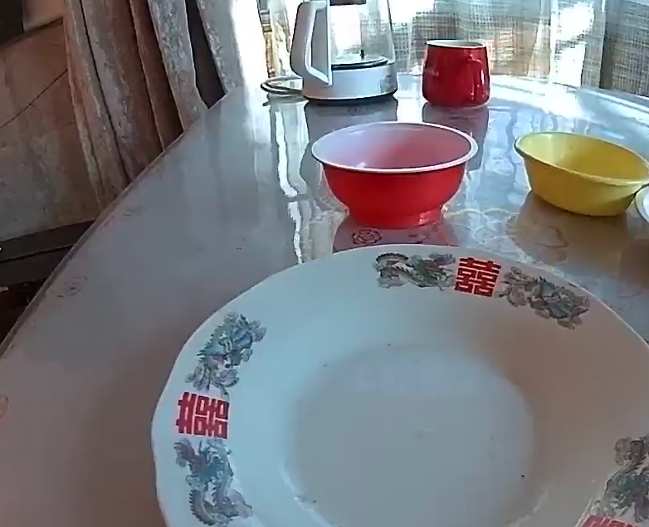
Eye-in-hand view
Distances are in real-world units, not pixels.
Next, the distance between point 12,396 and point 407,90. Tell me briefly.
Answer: About 66.5 centimeters, straight-line.
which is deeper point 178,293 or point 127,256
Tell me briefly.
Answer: point 127,256
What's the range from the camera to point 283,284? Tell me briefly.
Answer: The camera is 24.1 centimeters from point 283,284.
